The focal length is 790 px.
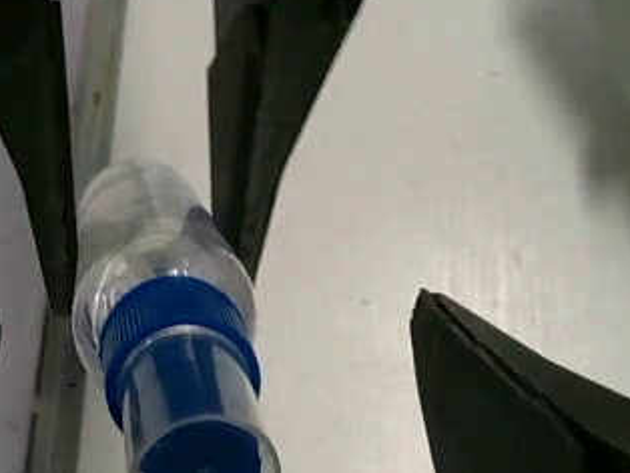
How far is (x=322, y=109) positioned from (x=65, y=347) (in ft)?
0.59

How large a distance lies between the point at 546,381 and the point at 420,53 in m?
0.35

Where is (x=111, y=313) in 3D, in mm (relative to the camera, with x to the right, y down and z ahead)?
(-32, 12, 120)

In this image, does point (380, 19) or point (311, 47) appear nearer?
point (311, 47)

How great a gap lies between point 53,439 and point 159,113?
177 mm

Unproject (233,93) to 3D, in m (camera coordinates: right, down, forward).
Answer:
(-0.016, -0.029, 0.156)

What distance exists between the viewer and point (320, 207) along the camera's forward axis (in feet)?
1.33

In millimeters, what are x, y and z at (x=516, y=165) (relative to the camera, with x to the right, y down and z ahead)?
(103, -37, 416)

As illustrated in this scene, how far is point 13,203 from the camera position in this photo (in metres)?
0.40

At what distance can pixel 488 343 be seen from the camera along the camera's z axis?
11.9 centimetres

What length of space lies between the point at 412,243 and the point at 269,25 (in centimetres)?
27.7

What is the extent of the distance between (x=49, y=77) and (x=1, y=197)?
0.29 metres

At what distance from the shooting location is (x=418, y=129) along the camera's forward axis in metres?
0.42

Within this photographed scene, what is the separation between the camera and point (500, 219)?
407 millimetres

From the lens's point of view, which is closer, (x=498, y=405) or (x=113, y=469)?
(x=498, y=405)

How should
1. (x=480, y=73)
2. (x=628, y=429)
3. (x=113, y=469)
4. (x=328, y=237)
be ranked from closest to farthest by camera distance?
(x=628, y=429), (x=113, y=469), (x=328, y=237), (x=480, y=73)

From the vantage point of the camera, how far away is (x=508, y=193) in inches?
16.19

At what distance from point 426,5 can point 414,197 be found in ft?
0.38

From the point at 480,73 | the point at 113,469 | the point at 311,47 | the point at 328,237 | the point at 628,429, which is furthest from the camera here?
the point at 480,73

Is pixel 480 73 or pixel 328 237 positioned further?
pixel 480 73

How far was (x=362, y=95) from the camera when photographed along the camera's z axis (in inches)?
16.73

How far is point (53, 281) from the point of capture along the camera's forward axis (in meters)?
0.16

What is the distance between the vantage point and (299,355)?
0.38 m
